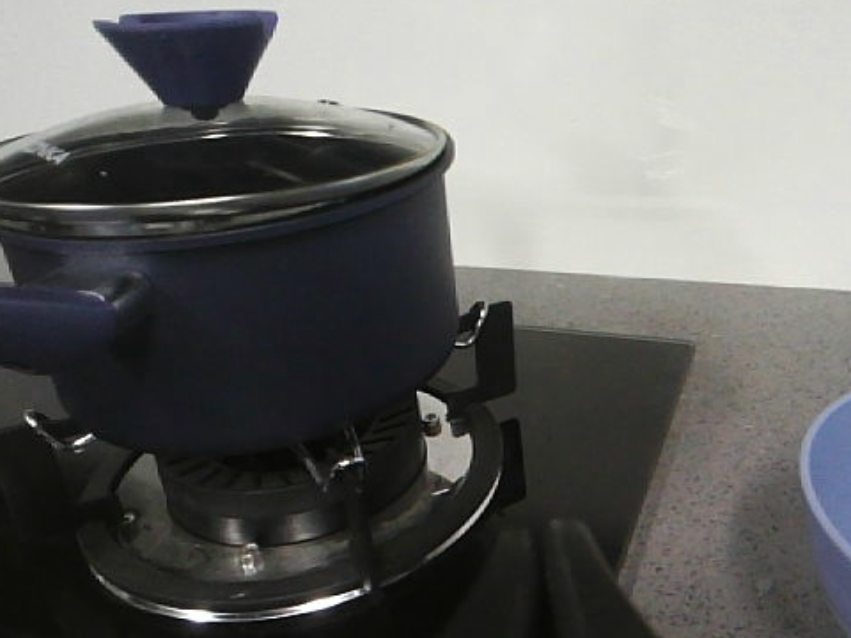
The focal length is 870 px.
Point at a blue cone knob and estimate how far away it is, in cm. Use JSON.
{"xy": [197, 57], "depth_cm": 29.7}
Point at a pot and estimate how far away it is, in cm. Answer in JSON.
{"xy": [229, 261], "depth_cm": 26.7}
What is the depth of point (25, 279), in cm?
27.7
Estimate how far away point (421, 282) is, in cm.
31.7
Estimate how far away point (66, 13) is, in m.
0.61
